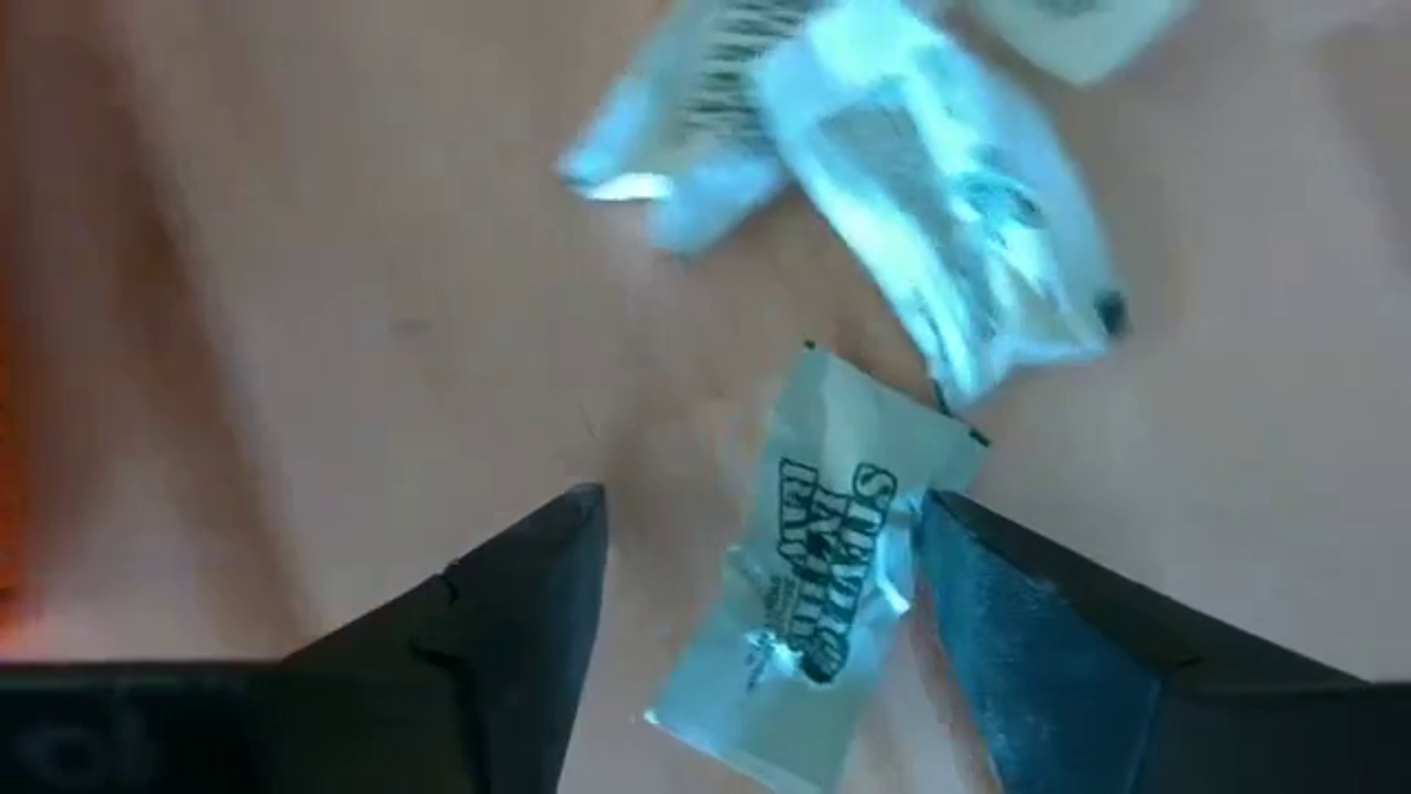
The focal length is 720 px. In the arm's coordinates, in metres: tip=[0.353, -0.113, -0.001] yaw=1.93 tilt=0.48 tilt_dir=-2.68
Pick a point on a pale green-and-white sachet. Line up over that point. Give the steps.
Pale green-and-white sachet: pixel (814, 578)
Going straight down, the gripper lands at: (776, 527)
Offset right in the picture ≈ 0.006 m
Offset up in the picture ≈ -0.007 m
Picture right, in the arm's axes = (cos(yaw), sin(yaw)) = (cos(1.93), sin(1.93)) = (-0.352, 0.936)
Picture up, in the arm's axes = (-sin(yaw), cos(yaw)) = (-0.936, -0.352)
Move = offset right * picture right + offset up * picture up = 0.006 * (-0.352, 0.936) + (-0.007) * (-0.936, -0.352) = (0.004, 0.008) m
New position = tip + move = (0.353, -0.113) + (0.004, 0.008) = (0.357, -0.105) m
Length of the move = sqrt(0.004^2 + 0.008^2) = 0.009 m
Lined up before the move (within 0.02 m)? 0.009 < 0.02, so yes
